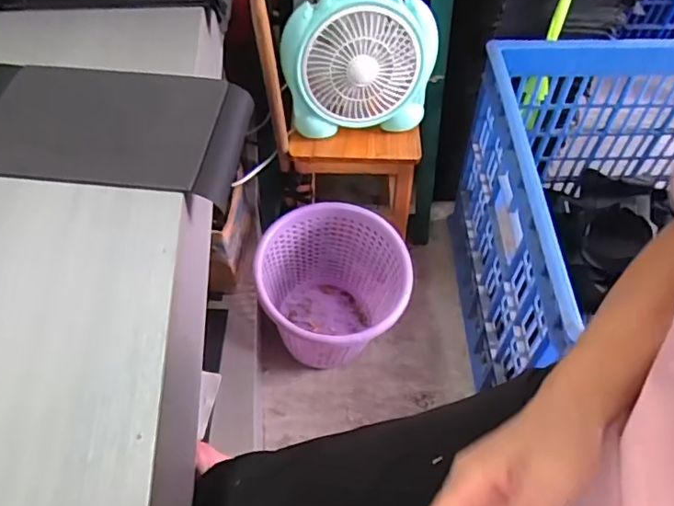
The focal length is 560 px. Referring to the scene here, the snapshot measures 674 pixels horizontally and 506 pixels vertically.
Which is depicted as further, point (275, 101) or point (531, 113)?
point (531, 113)

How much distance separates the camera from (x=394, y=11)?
0.834 metres

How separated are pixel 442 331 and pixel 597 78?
0.583 m

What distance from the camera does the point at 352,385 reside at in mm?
1138

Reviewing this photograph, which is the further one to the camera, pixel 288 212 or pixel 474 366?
pixel 474 366

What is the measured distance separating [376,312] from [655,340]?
31.33 inches

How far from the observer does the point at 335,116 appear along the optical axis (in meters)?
0.928

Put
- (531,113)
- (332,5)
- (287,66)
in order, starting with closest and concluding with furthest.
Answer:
(332,5) → (287,66) → (531,113)

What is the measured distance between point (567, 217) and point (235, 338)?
2.291 ft

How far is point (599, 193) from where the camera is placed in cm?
120.7

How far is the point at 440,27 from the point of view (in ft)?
3.051

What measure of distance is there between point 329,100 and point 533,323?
47.5cm

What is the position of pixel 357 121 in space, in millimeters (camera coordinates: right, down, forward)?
(33, -216, 940)

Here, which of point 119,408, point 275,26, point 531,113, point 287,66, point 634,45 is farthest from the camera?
point 275,26

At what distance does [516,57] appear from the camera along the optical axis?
3.381 feet

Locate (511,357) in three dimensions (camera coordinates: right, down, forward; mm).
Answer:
(295, 178, 943)

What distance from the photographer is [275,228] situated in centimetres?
101.3

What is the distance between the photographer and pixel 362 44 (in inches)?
33.27

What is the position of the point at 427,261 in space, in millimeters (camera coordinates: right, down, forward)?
(217, 23, 1352)

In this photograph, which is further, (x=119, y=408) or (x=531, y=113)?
(x=531, y=113)

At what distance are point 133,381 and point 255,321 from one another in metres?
0.616

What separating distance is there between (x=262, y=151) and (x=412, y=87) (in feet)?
1.435

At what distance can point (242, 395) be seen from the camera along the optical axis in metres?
1.010
